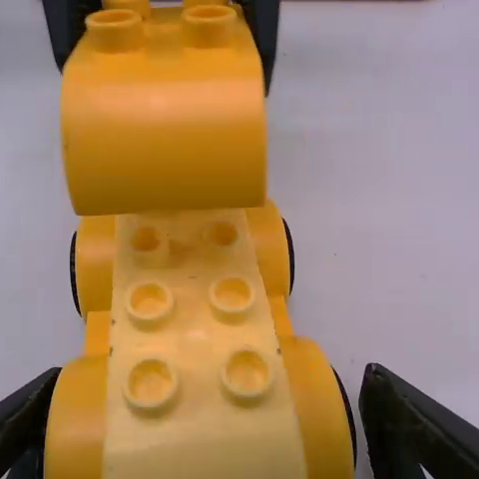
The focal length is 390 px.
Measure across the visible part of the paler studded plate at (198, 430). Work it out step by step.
Actual size ≈ 2.8 cm
Edges: (110, 344), (278, 344)
Size in the image = 278 - 110 = 168 px
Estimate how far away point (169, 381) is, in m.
0.061
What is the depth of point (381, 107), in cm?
21.7
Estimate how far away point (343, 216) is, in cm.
15.6
